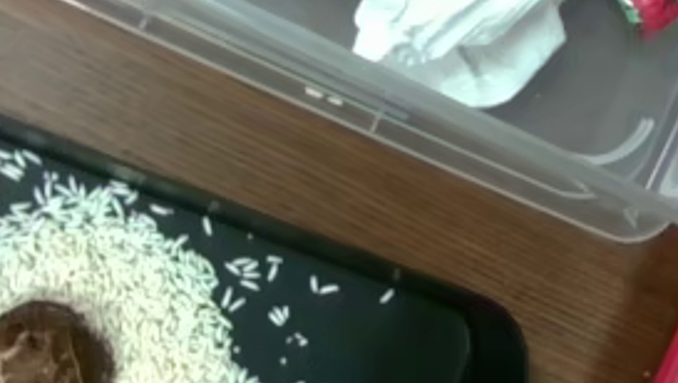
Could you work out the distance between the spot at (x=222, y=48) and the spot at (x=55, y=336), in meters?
0.108m.
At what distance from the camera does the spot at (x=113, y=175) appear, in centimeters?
28.3cm.
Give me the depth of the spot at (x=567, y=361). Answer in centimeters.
29.9cm.
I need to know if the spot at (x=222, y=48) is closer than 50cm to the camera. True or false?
True.
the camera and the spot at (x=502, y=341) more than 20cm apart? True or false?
True.
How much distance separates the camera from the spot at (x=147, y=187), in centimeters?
28.2cm.
